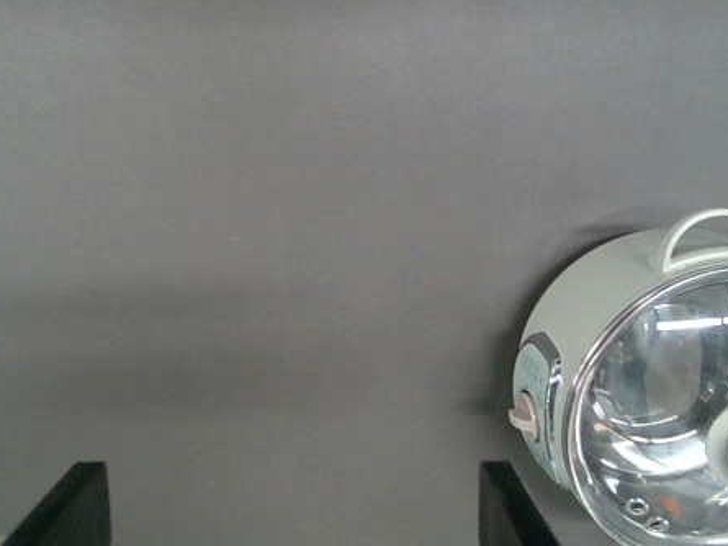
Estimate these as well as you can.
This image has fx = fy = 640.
From the camera, how far is pixel (349, 136), in centimetres? Round it.
Answer:
54 cm.
Find the depth of pixel (66, 501). (in centimetres) Round it.
Answer:
13 cm.
Roughly how far is pixel (66, 501) from pixel (349, 136) in the actual scene, in centimetres? Round it.
Answer:
44 cm.
Pixel (489, 239) closer than 43 cm to the lens? Write 1 for yes and 0 for no.
Answer:
0
